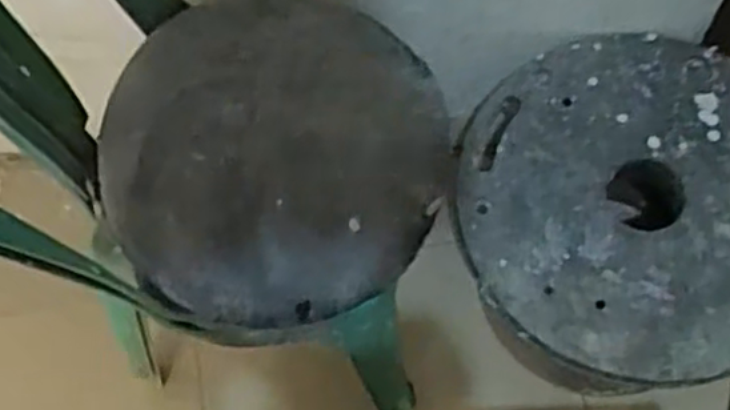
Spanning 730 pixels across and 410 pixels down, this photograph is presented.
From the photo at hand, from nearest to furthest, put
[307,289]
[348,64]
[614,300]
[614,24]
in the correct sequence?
1. [307,289]
2. [348,64]
3. [614,300]
4. [614,24]

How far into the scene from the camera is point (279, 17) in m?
1.041

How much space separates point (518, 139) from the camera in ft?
4.057

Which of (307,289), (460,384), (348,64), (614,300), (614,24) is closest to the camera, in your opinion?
(307,289)

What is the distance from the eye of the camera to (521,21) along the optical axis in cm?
128.3

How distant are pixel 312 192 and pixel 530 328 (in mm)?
365

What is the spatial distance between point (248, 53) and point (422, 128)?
0.214 m

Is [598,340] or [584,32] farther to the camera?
[584,32]

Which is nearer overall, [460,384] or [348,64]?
[348,64]

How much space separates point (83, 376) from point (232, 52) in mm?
703

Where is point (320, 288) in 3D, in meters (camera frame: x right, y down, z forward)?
(-0.046, 0.086, 0.913)

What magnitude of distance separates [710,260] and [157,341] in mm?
868

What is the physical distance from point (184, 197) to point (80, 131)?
197 mm

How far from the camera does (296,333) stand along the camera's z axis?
1048 millimetres

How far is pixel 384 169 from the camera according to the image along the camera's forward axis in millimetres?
942

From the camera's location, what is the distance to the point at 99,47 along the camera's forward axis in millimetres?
1324

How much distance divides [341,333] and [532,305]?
0.255 m

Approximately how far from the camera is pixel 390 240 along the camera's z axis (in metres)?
0.920

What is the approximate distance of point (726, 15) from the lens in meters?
1.235

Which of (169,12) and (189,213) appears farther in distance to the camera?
(169,12)

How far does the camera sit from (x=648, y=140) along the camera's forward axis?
1.225 meters

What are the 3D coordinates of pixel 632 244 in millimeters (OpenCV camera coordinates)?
(355, 52, 1169)

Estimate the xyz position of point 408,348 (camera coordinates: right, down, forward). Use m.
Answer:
(0.071, 0.234, 1.439)
